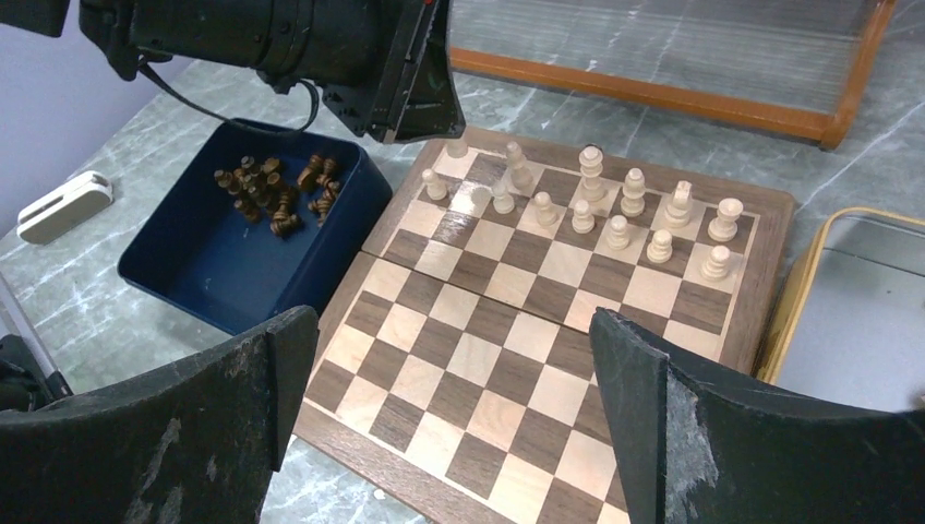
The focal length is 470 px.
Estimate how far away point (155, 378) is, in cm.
9.2
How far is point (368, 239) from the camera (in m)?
0.39
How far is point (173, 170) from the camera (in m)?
0.55
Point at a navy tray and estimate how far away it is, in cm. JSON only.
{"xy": [203, 259], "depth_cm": 46.8}
